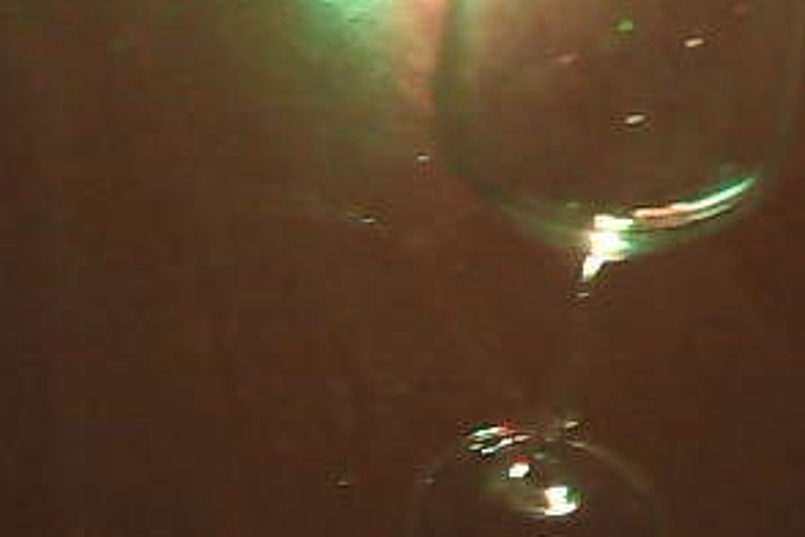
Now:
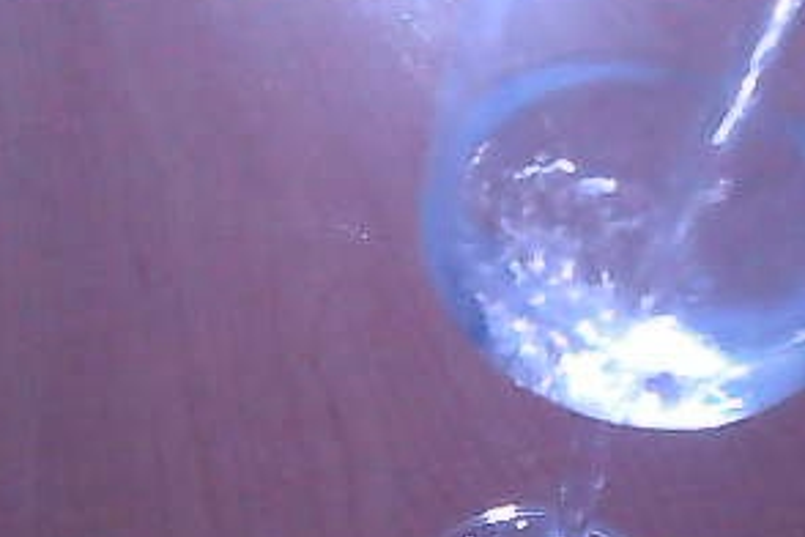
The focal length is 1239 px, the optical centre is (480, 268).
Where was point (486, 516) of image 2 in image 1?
[480, 433]
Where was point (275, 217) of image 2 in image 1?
[289, 206]
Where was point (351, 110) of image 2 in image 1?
[355, 123]
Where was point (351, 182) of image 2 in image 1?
[356, 179]
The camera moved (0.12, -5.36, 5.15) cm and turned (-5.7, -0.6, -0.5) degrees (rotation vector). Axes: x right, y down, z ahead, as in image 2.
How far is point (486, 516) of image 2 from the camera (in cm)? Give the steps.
Same point in image 1: (480, 433)
Lens distortion: small
Corrected for the turn = (480, 433) rotated by (5.7, 0.6, 0.5) degrees = (492, 309)
Parallax in y = 309 - 516 = -207 px
Pixels from centre = 309 - 268 = 41 px
Depth = (focal length · move down - pixels from centre · move ahead) / parallax = (1239 · (-5.36) - 41 · 5.15) / (-207) = (-6641.04 - 211.15) / (-207) = -6852.19 / (-207) = 33.1 cm
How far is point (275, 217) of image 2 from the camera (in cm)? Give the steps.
Same point in image 1: (289, 206)
Lens distortion: small
Corrected for the turn = (289, 206) rotated by (5.7, 0.6, 0.5) degrees = (302, 80)
Parallax in y = 80 - 217 = -137 px
Pixels from centre = 80 - 268 = -188 px
Depth = (focal length · move down - pixels from centre · move ahead) / parallax = (1239 · (-5.36) - (-188) · 5.15) / (-137) = (-6641.04 - (-968.2)) / (-137) = -5672.84 / (-137) = 41.4 cm
